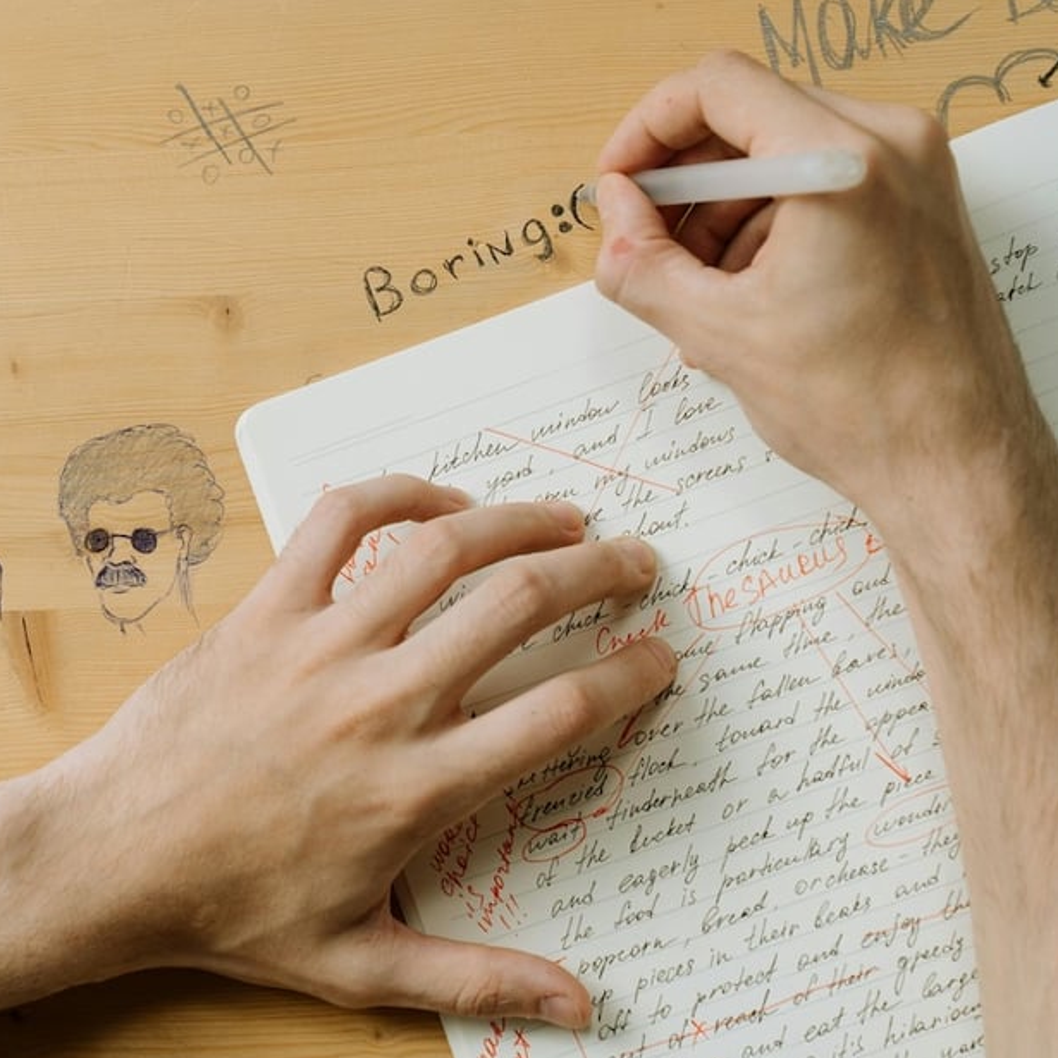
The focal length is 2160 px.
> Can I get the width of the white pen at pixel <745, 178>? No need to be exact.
1 centimetre
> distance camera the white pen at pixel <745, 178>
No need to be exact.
60 centimetres
